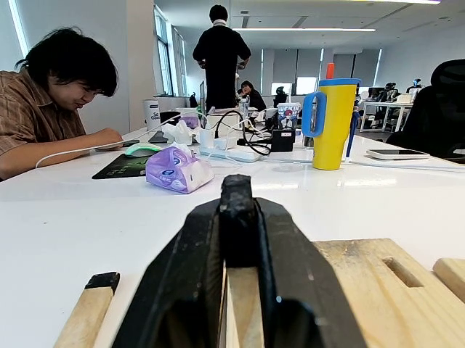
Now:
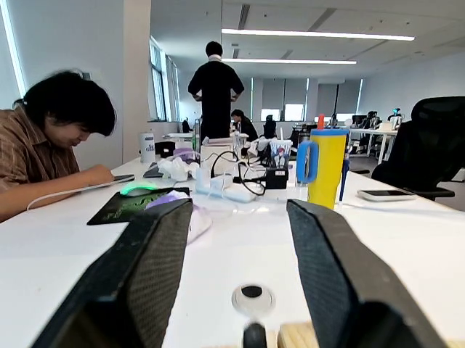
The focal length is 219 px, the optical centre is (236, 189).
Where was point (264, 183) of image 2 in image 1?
[269, 145]
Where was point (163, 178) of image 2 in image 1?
[168, 143]
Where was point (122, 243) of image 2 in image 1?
on the gripper
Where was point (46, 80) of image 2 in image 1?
[48, 40]
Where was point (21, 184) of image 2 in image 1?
[29, 143]
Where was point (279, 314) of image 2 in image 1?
hidden
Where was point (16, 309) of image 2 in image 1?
[21, 238]
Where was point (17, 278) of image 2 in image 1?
[24, 216]
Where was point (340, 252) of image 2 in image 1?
on the gripper
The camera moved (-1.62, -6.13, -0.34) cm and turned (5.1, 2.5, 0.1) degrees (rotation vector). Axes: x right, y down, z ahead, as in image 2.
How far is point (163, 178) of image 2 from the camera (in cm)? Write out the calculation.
In image 1: (168, 143)
Lens distortion: small
Corrected for the turn = (168, 143) rotated by (-5.1, -2.5, -0.1) degrees = (158, 163)
Shift in y = 163 - 178 = -15 px
Pixels from centre = 163 - 189 = -26 px
Depth = (focal length * move down - pixels from centre * move ahead) / shift = (219 * (-6.13) - (-26) * (-0.34)) / (-15) = (-1342.47 - 8.84) / (-15) = -1351.31 / (-15) = 90.1 cm
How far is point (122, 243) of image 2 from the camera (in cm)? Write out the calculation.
In image 1: it moves with the camera, so can't triangulate
Depth: about 6.1 cm
